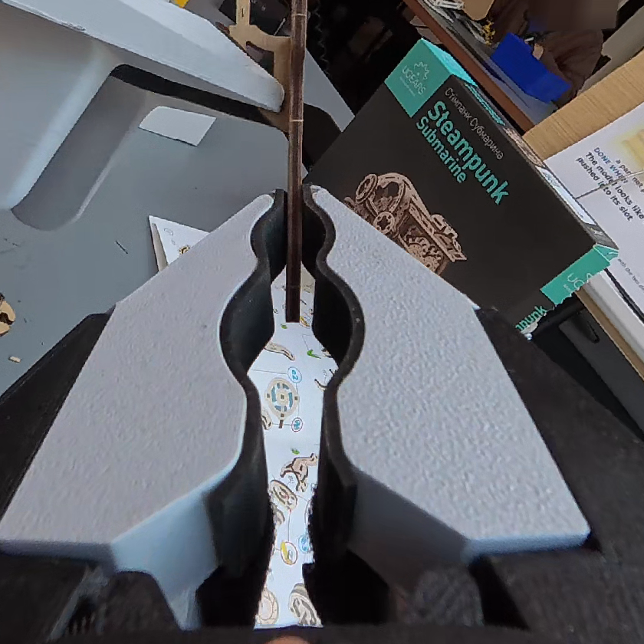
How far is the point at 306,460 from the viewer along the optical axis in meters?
0.343

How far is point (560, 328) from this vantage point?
4.369ft

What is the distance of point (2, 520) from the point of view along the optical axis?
6.8 centimetres

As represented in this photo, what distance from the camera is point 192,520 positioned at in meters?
0.070

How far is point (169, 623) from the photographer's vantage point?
61 millimetres

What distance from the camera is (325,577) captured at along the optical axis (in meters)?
0.302

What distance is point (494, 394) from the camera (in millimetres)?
84

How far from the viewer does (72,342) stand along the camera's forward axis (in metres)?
0.090
